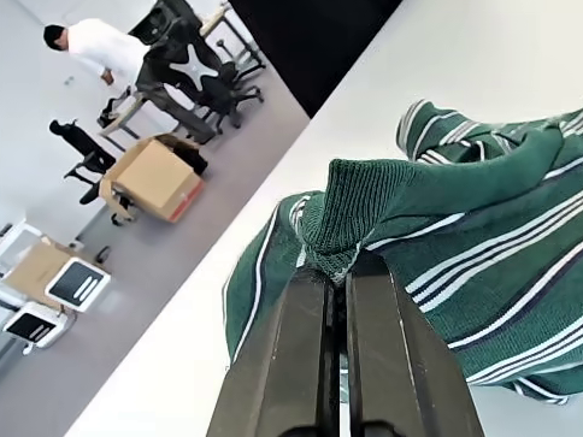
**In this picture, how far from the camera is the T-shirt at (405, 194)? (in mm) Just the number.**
92

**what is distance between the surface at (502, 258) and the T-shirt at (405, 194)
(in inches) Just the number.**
2.1

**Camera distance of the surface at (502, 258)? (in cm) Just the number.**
11.8

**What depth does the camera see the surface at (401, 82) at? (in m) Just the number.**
0.476

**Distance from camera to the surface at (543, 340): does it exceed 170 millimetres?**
no

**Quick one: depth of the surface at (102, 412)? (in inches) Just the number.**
16.3

